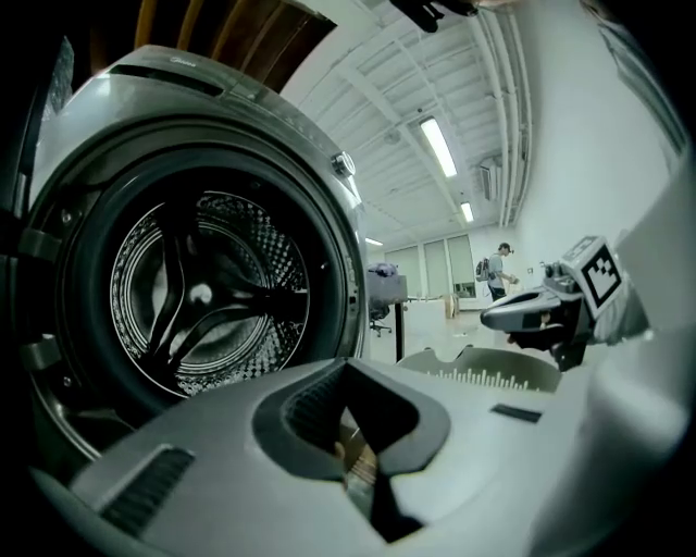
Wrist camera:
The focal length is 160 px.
> What's the as-the-crow-flies distance from the point at (437, 311) to the point at (389, 350), in millimetres?
1275 mm.
> What's the as-the-crow-flies distance from the point at (347, 285) to the point at (306, 271), in millimetres?
100 mm.
> What's the as-the-crow-flies distance from the point at (208, 335) to the point at (461, 378), in millimetres?
781 mm.
> between the point at (461, 378) and the point at (389, 350) which is further from camera
The point at (389, 350).
> camera to the point at (208, 335) distance pls
Use millimetres.
432 mm.
> Give me the depth of the point at (467, 323). Use millimetres.
3046 mm.
> I need to know: is the point at (306, 271) over 600 mm from the camera?
No.
